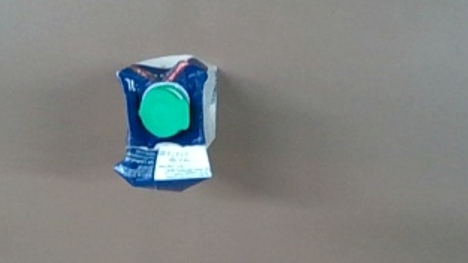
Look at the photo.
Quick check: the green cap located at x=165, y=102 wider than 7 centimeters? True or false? false
